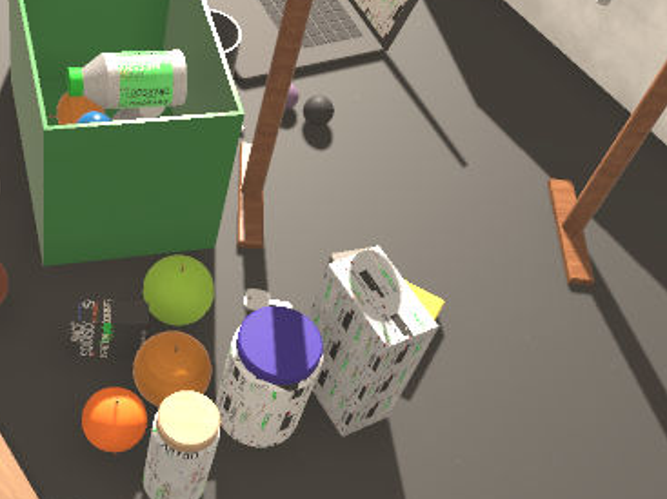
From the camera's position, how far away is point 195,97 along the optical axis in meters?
1.208

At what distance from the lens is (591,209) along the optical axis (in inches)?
50.96

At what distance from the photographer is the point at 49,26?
4.105 ft

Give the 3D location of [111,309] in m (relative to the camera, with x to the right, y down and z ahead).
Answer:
(-0.226, 0.061, 1.048)

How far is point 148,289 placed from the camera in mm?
1096

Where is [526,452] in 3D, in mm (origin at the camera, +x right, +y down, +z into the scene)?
(201, 216, 1140)

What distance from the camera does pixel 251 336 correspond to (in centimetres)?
98.1

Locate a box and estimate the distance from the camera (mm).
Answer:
(366, 338), 991 mm

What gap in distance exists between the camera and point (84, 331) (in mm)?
1045

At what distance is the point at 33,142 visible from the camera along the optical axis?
109.2 cm

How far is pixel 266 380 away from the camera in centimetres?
96.8
